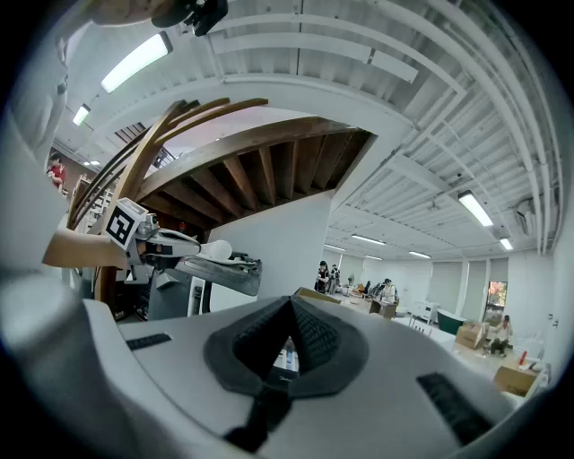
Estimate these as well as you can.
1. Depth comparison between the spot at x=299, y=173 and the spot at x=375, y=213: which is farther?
The spot at x=375, y=213.
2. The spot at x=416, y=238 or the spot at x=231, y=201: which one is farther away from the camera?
The spot at x=416, y=238 is more distant.
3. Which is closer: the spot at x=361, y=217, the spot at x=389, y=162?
The spot at x=389, y=162 sits closer.
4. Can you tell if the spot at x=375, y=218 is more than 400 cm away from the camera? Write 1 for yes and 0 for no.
0
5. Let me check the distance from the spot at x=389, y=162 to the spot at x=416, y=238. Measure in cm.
I get 354 cm.
